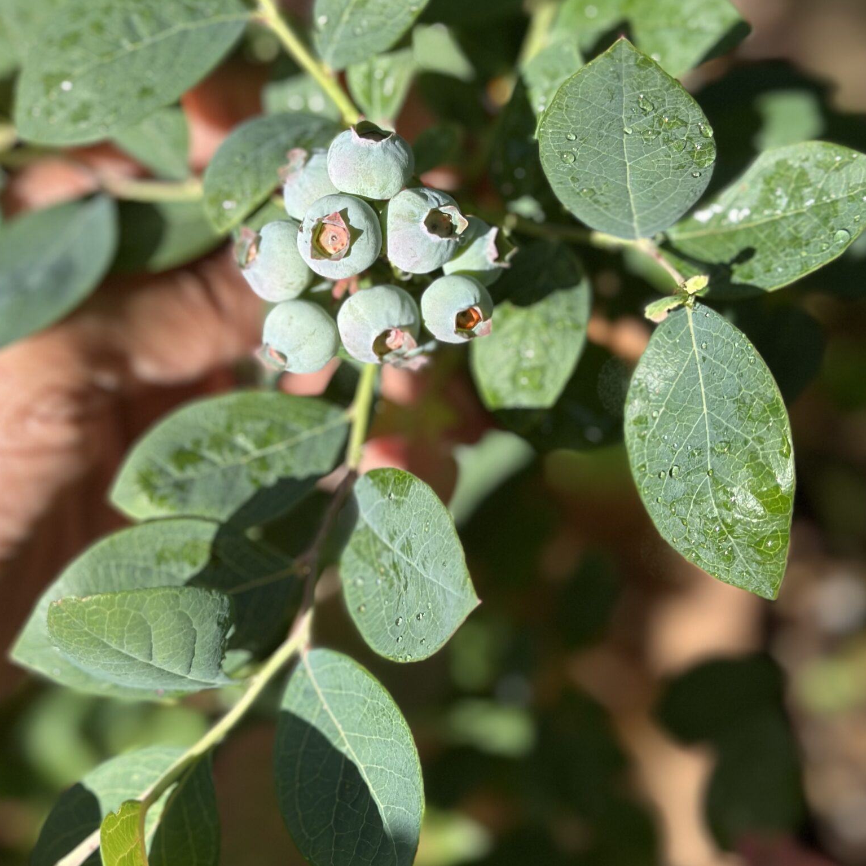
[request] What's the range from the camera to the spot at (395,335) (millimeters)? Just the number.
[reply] 210
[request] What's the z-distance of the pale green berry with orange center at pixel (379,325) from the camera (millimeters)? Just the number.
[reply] 208
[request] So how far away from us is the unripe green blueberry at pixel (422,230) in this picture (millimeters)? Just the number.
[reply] 204
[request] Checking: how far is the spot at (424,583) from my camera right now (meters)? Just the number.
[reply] 0.215
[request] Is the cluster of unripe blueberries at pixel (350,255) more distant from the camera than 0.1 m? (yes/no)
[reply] yes
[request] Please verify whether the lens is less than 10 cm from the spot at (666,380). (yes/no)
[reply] no
